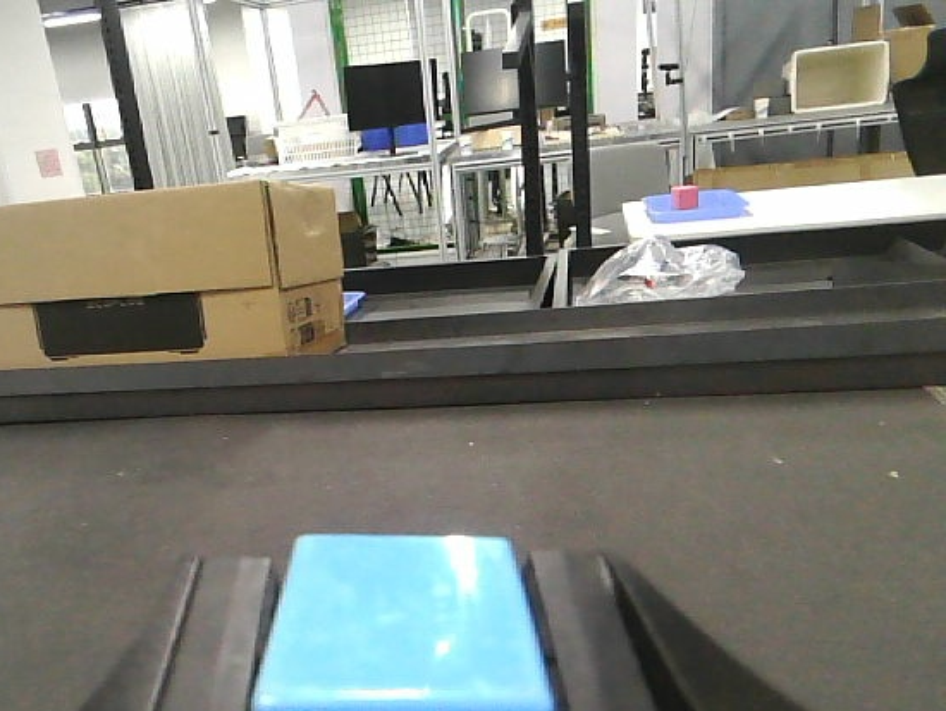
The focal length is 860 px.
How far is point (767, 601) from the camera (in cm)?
60.1
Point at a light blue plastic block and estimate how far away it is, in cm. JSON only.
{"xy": [399, 655], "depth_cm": 8.7}
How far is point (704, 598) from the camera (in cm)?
61.3
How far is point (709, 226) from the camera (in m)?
1.972
